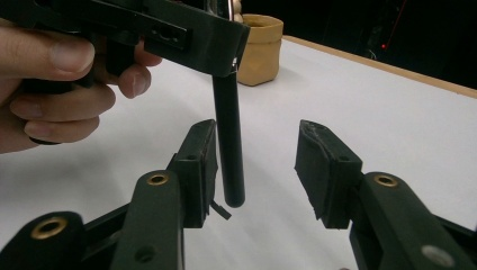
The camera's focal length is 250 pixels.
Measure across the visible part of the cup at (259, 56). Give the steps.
True span ≈ 10.1 cm
Edge pixels: (257, 84), (263, 14)
Apparent span = √((263 - 257)² + (84 - 14)²) = 70 px
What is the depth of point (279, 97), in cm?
31.2
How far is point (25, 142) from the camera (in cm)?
16.5
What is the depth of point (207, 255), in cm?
14.7
